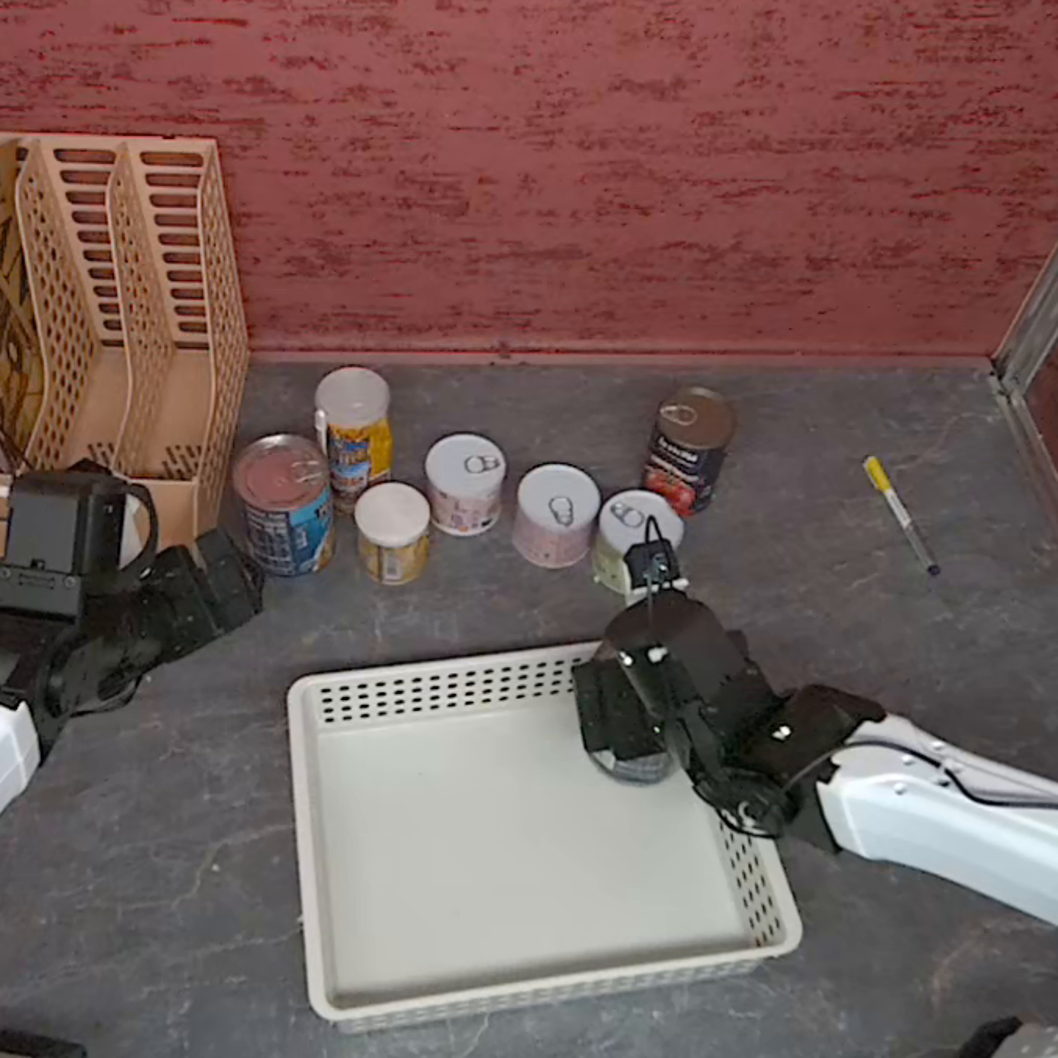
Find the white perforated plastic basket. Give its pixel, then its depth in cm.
(464, 846), 90.1 cm
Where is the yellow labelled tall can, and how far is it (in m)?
(352, 403), 1.008 m
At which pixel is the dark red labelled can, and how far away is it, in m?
(696, 422), 1.039 m
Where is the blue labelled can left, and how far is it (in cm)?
(282, 478), 98.8 cm
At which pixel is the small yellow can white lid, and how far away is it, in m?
(393, 519), 1.011 m
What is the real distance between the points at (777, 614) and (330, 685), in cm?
42.5
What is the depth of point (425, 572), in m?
1.052
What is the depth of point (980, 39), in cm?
98.0
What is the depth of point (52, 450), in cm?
110.0
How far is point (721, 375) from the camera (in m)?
1.227
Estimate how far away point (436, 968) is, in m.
0.820
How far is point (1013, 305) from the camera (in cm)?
122.2
